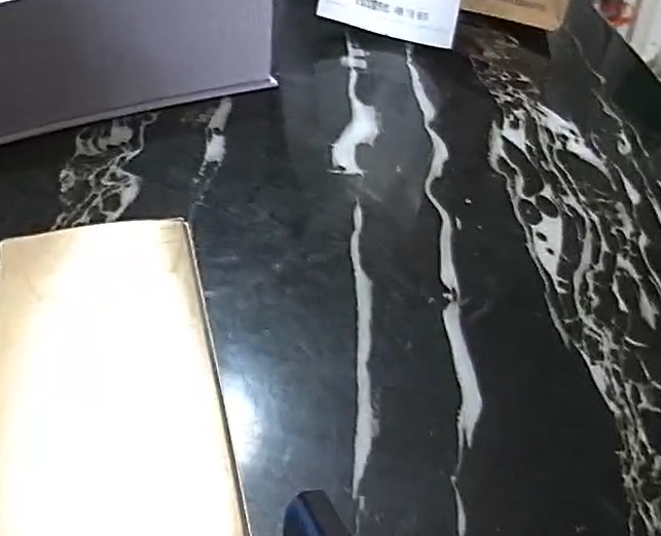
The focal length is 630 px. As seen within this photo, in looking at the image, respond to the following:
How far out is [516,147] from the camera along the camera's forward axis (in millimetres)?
259

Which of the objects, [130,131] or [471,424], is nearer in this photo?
[471,424]

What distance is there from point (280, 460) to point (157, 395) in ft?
0.155

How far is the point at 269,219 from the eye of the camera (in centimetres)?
20.4

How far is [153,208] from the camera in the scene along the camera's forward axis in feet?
0.657

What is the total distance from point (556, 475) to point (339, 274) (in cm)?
8.6

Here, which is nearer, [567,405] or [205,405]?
[205,405]

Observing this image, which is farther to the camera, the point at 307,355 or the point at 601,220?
the point at 601,220

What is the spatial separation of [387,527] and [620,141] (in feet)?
0.755

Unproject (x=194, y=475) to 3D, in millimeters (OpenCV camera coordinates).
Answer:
(-22, 35, 99)

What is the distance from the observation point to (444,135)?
0.839 ft

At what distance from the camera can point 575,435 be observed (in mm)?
164

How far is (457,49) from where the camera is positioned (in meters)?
0.320

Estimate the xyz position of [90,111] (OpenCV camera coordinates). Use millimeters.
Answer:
(-89, -63, 227)

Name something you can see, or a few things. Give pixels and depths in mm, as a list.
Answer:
- marble table (507, 352): 180 mm

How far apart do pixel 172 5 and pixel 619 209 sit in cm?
19.1

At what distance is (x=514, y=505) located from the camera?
14.7cm

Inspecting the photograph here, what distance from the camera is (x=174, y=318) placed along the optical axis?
12.2cm
